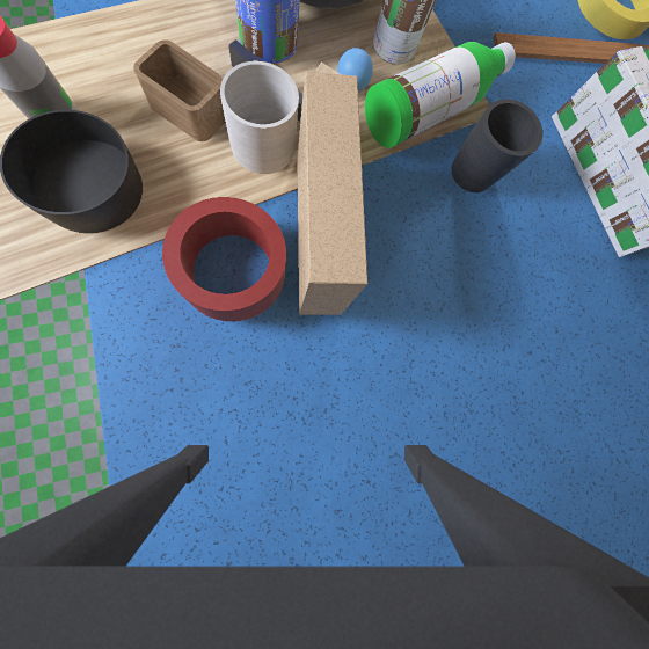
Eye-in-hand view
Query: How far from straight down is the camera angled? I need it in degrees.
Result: 13°.
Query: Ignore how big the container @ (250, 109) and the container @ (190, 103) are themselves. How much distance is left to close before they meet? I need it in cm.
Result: 1.3 cm.
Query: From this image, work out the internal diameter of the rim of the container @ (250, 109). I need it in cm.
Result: 6.2 cm.
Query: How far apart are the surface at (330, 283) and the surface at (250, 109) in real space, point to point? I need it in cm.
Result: 24.2 cm.
